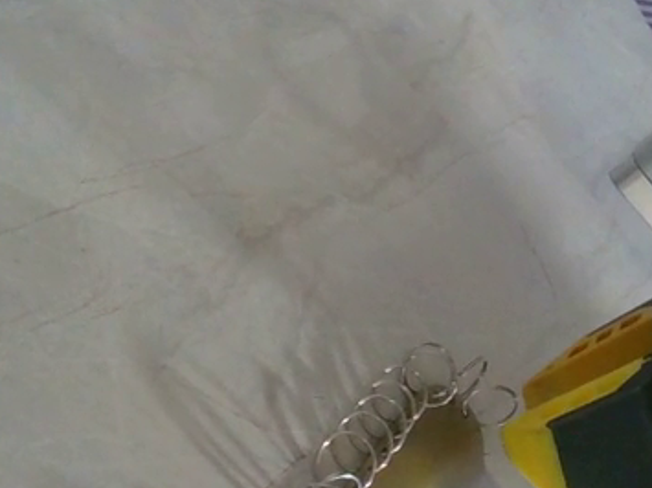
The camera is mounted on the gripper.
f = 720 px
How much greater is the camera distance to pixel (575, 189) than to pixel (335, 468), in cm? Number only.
17.5
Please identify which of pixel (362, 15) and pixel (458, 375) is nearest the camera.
pixel (458, 375)
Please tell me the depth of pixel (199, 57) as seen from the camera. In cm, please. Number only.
29.6
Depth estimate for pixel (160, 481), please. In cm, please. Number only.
21.1
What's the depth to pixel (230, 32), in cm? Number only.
31.3
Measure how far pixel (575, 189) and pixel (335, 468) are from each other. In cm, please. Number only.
25.1
